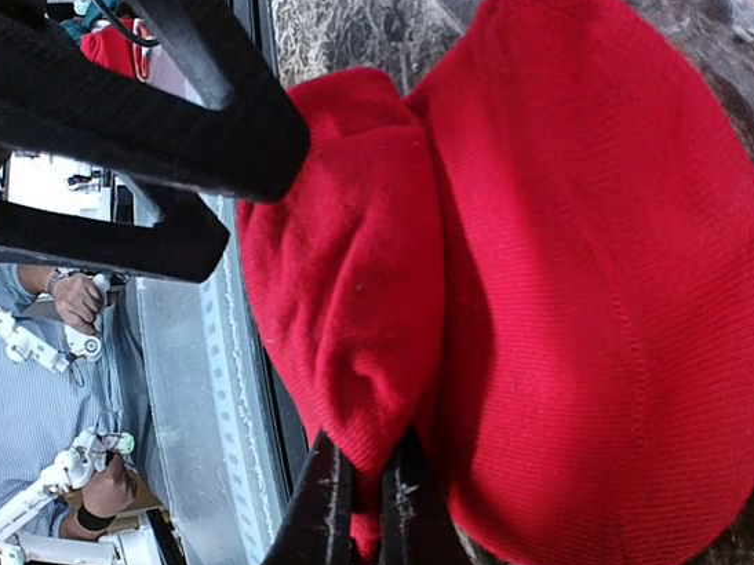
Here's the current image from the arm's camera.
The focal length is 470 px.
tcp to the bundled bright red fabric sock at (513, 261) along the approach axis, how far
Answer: 0.3 inches
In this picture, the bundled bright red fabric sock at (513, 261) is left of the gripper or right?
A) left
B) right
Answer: B)
